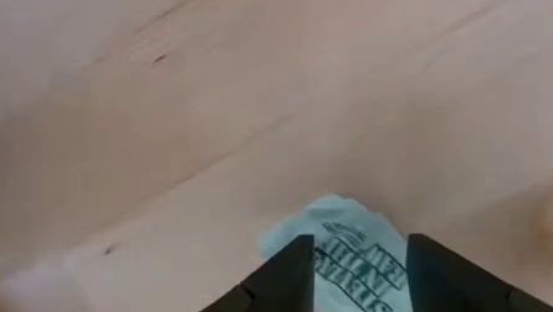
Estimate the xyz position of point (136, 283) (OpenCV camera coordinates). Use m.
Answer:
(-0.048, 0.044, 0.139)

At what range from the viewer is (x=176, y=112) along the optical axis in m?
0.13

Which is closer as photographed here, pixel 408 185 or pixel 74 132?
pixel 408 185

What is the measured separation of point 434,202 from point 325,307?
1.81 inches

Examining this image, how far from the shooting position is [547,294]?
0.367ft

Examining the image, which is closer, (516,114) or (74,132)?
(516,114)

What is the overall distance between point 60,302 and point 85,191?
0.140 feet

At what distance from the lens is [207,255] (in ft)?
0.44

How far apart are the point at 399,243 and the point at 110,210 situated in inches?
3.79

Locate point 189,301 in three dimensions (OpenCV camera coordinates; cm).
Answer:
(-3.0, 5.0, 13.6)

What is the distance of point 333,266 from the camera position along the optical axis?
0.382 feet

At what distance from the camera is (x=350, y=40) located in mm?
119

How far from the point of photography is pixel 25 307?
0.489 feet

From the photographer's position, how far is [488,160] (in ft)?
0.37

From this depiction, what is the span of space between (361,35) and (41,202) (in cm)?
12.1

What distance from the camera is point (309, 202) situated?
0.12 meters

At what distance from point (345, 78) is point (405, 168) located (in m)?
0.03

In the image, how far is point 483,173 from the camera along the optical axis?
4.47 inches

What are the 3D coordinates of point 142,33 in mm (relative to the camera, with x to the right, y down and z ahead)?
(-42, -38, 132)

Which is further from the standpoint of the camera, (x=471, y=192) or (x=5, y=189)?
(x=5, y=189)

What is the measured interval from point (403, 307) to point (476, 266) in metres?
0.04
